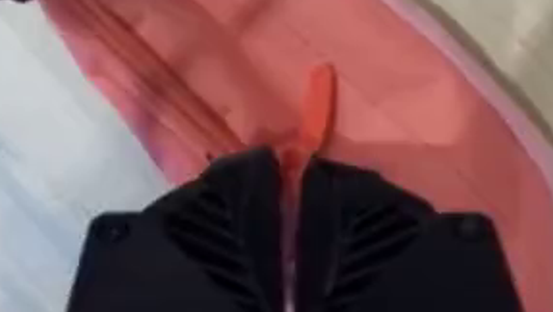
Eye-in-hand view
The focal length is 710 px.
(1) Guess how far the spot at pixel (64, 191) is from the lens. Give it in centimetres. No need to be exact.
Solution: Maybe 34 centimetres.
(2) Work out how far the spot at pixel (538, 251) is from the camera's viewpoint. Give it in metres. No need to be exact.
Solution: I'd say 0.22 metres.
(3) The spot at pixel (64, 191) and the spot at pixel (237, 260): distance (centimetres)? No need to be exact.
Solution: About 19 centimetres apart.
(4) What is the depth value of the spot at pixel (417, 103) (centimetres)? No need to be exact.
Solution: 22 centimetres or so.
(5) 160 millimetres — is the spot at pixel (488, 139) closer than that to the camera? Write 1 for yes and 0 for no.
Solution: 0
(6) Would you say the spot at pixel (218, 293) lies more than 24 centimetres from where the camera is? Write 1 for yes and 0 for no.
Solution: 0
